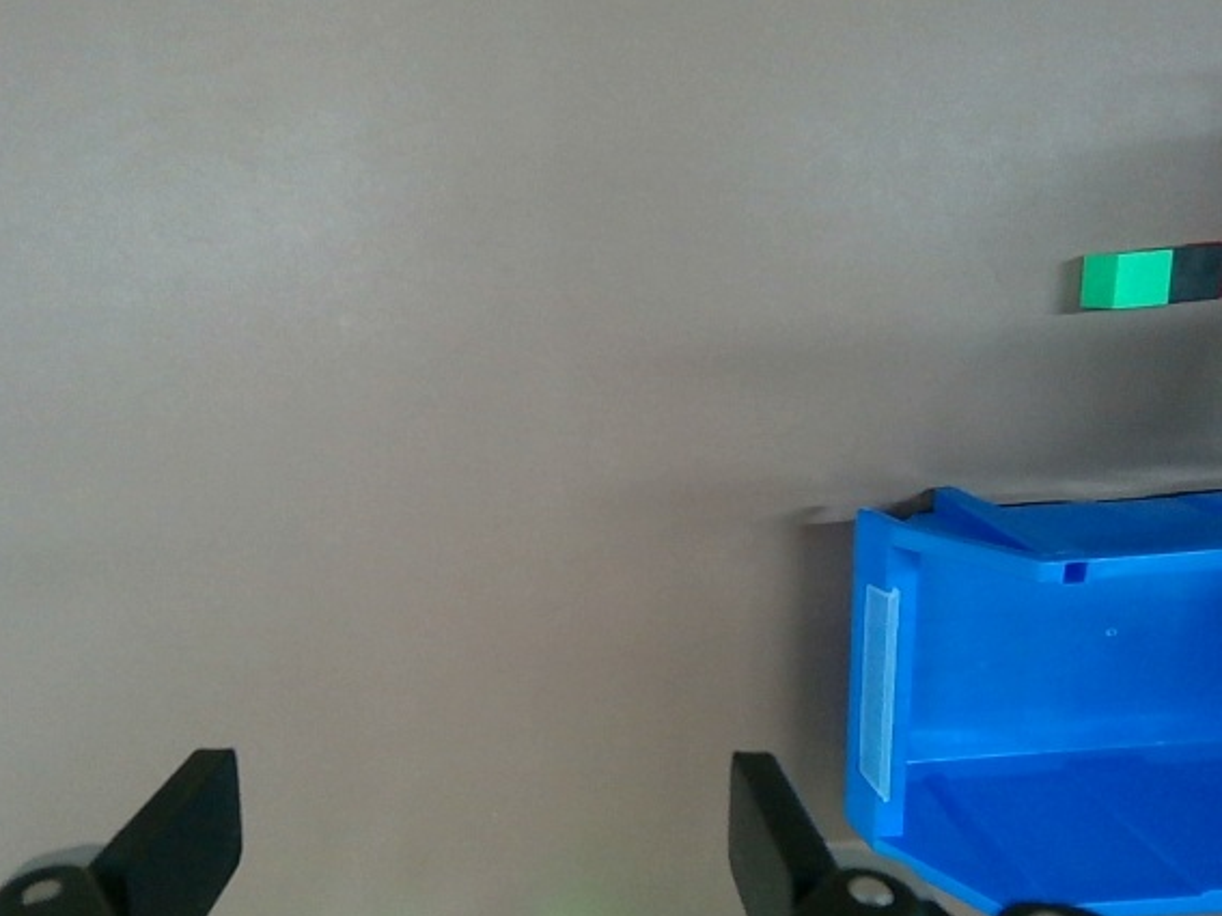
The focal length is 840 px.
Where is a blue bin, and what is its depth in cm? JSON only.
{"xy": [1037, 686], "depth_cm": 63.1}
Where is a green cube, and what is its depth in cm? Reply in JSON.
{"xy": [1119, 281], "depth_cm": 53.3}
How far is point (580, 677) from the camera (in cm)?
62.8
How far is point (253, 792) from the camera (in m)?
0.650
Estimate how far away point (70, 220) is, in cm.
54.7
